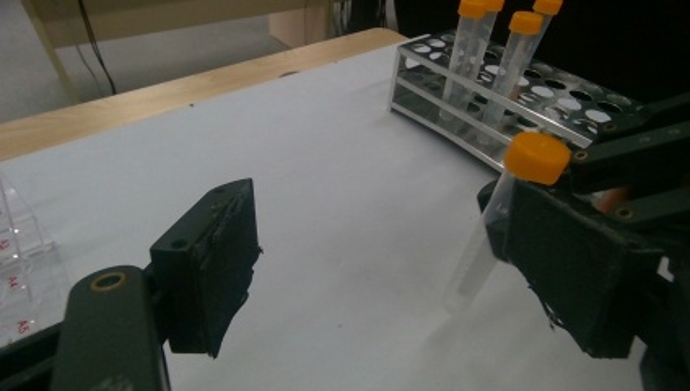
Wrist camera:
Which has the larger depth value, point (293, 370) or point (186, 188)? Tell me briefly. The more distant is point (186, 188).
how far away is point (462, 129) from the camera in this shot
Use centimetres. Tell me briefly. Depth: 34.4 cm.
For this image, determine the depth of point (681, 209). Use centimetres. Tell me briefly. Point (681, 209) sits about 12.7 cm away.
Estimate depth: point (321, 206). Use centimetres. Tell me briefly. Maybe 28.6 cm.
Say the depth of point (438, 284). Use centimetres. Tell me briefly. Roughly 24.3 cm from the viewpoint.
